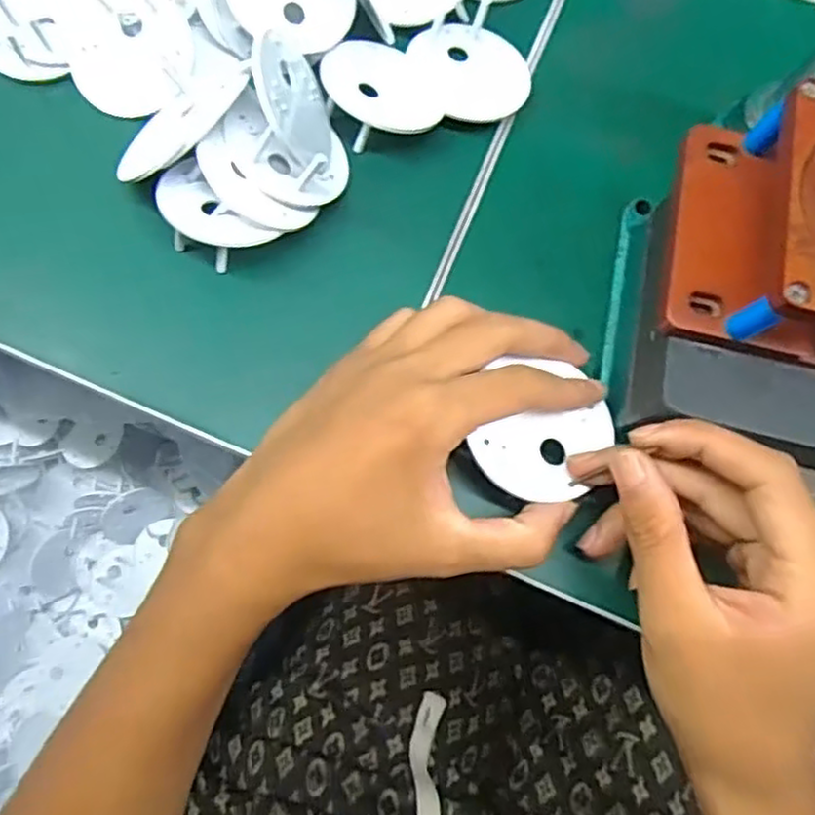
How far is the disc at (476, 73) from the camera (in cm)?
35.8
